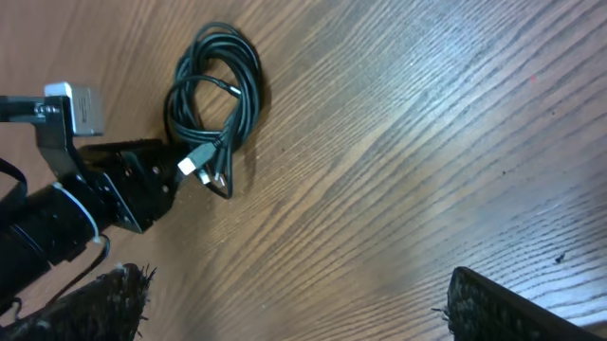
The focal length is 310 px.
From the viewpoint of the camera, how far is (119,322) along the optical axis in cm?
8.3

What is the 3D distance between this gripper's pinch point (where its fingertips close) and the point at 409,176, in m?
0.164

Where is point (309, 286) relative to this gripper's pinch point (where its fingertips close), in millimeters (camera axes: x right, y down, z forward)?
(9, 78, 200)

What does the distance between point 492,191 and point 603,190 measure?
56mm

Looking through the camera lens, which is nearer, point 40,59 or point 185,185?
point 185,185

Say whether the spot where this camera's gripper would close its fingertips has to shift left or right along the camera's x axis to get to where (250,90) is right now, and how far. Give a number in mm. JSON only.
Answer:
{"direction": "left", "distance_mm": 45}

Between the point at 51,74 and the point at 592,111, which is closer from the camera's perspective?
the point at 592,111

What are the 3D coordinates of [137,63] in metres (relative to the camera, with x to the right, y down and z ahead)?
(-0.194, -0.125, 0.362)

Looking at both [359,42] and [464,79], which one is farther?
[359,42]

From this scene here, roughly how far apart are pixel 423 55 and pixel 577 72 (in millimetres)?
87

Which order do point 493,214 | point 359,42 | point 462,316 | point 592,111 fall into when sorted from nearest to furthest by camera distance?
1. point 462,316
2. point 592,111
3. point 493,214
4. point 359,42

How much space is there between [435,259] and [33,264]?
0.958ft

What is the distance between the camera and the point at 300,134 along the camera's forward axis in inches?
10.74

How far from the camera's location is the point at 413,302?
0.248m

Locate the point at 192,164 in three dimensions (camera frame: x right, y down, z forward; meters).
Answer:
(-0.103, -0.004, 0.290)

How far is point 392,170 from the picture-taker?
0.239 metres

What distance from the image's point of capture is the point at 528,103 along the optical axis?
19.1cm

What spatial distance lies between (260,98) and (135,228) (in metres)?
0.159

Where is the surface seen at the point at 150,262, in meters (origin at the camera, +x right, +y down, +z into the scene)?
(-0.205, 0.128, 0.417)

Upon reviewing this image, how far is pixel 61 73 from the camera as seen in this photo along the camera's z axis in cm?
44.7

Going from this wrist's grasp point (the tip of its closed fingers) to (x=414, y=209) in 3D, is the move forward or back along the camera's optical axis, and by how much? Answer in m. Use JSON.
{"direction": "forward", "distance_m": 0.141}

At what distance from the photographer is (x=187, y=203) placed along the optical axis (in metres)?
0.360

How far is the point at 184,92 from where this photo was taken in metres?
0.319

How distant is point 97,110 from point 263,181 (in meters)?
0.152

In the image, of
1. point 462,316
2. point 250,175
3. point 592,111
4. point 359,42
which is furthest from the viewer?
point 250,175

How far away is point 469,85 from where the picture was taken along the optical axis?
20.5cm

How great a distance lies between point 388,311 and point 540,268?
116mm
